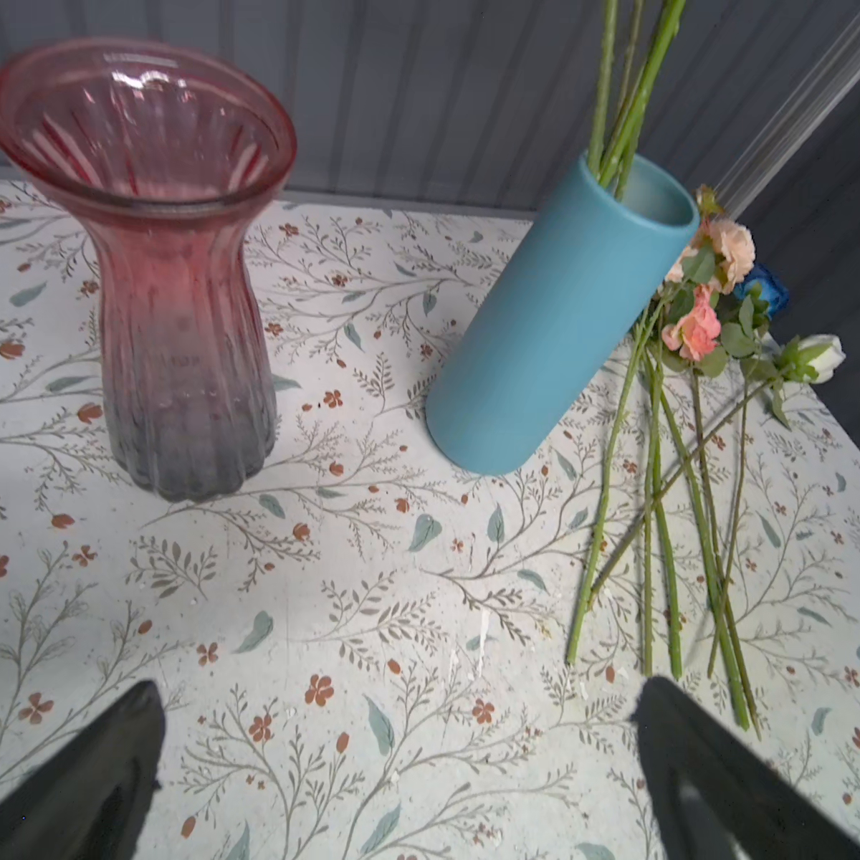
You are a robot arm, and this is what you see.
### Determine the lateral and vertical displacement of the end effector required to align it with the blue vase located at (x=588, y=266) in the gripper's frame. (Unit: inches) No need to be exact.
To center the blue vase located at (x=588, y=266) on the tool axis, the gripper moves 4 in right and 2 in up.

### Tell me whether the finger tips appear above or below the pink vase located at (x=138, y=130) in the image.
In the image, the finger tips are below the pink vase located at (x=138, y=130).

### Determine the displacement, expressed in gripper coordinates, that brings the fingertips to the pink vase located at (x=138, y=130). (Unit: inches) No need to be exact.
Measured from the fingertips in the end effector's frame, the pink vase located at (x=138, y=130) lies 4 in left, 4 in up and 7 in forward.

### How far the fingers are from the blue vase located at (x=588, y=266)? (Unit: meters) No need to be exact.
Measured at the fingertips, my distance to the blue vase located at (x=588, y=266) is 0.22 m.

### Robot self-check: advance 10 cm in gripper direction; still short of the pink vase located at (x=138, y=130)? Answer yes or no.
Yes

